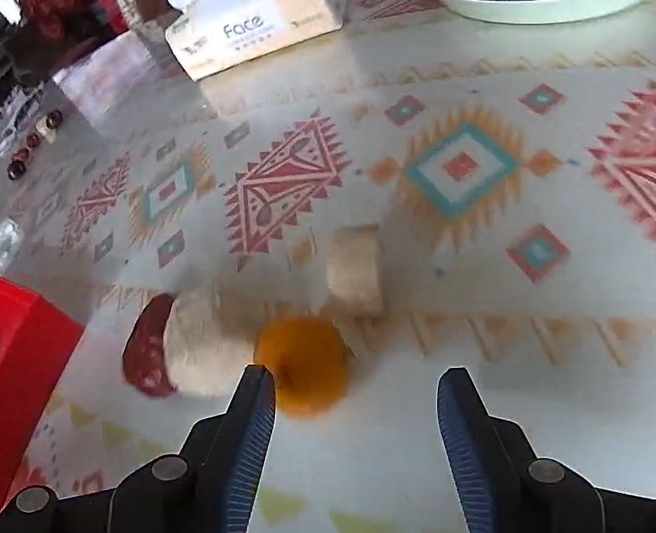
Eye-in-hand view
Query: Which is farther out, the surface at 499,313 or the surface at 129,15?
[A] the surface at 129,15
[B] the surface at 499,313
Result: A
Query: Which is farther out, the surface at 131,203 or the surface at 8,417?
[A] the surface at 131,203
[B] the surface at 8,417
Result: A
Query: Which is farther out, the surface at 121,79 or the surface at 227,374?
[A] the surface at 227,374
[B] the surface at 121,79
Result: B
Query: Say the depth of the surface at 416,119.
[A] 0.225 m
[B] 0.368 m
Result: A
